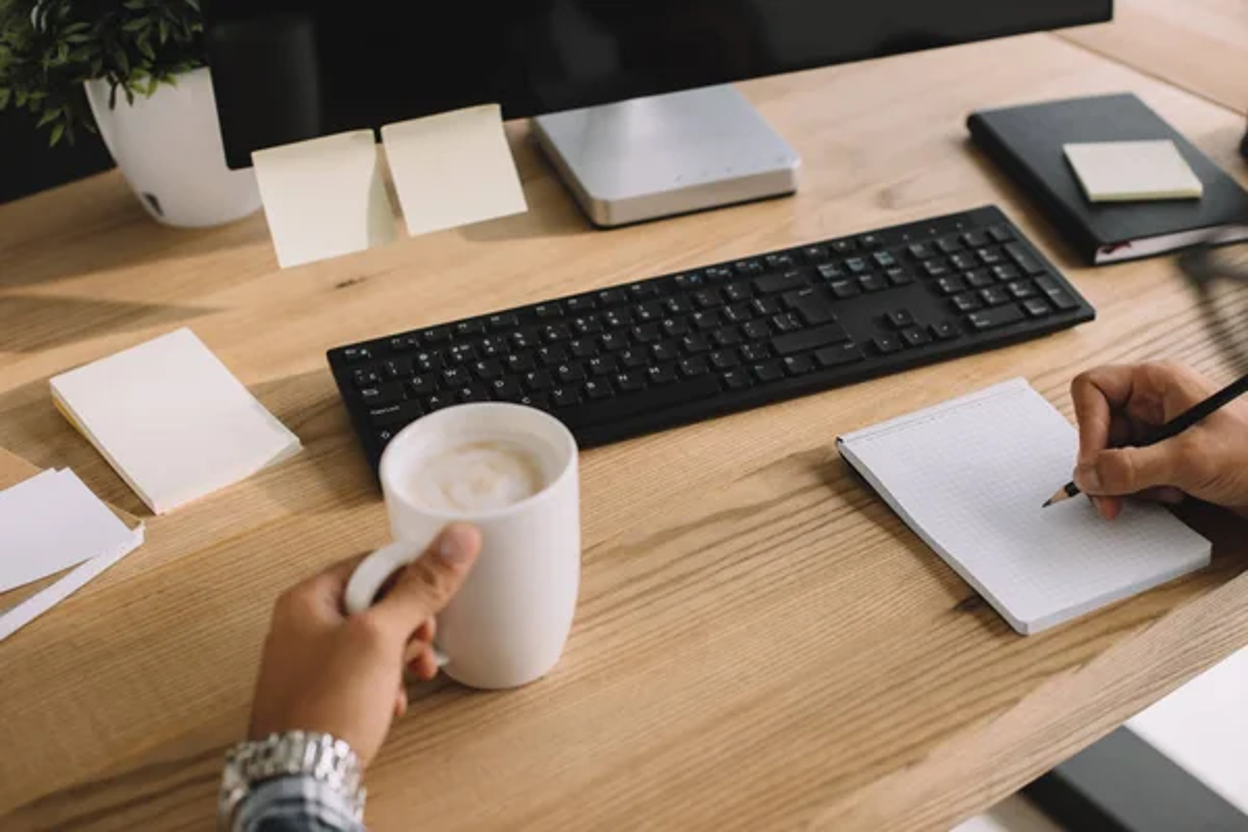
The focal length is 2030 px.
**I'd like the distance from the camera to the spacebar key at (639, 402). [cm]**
110.8 cm

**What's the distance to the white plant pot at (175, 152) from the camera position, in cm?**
123.1 cm

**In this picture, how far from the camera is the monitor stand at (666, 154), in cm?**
128.3 cm

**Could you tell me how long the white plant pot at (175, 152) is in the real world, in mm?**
115 mm

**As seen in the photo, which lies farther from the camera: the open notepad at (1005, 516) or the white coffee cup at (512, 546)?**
The open notepad

